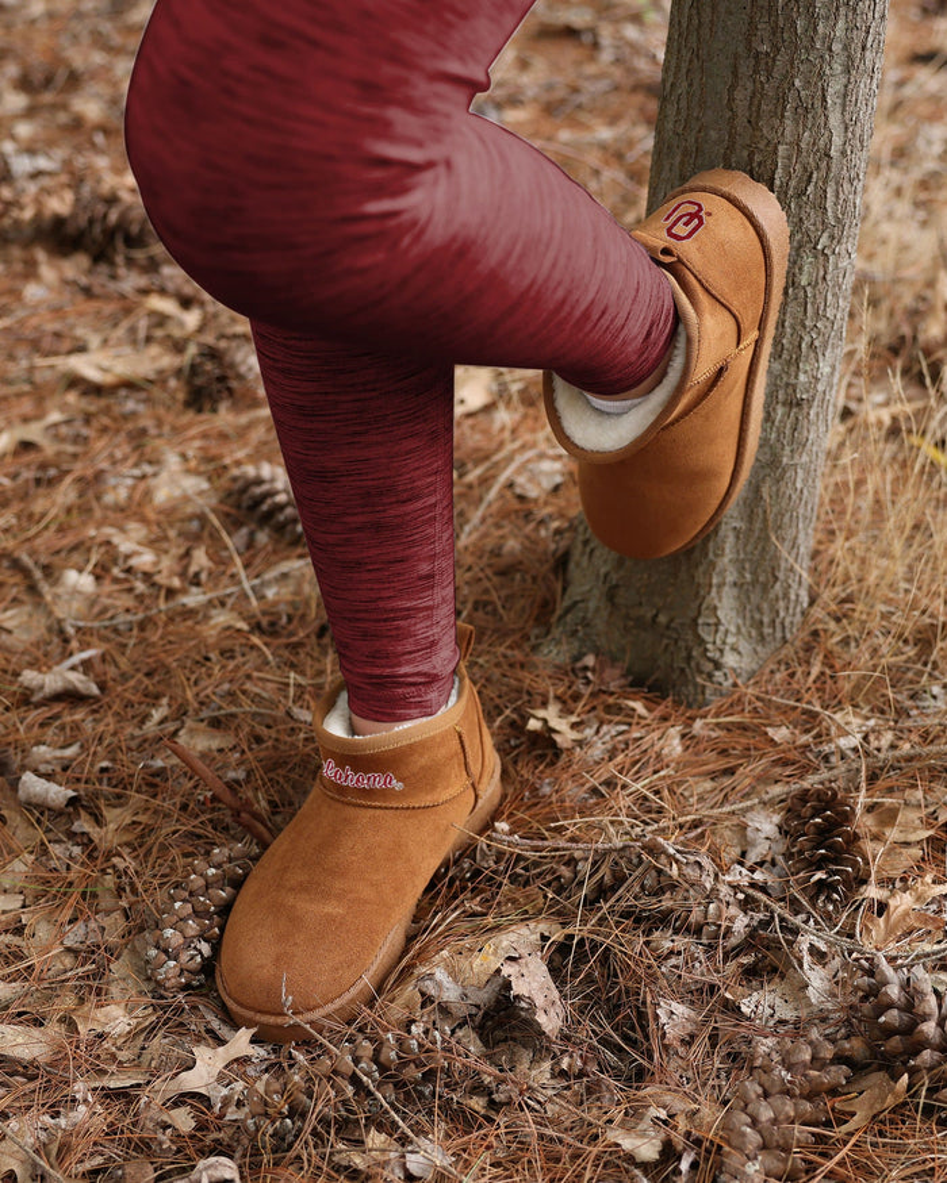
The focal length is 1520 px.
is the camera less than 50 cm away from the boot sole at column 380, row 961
no
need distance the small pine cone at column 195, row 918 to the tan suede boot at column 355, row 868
around 107 mm
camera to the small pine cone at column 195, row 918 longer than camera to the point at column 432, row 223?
yes
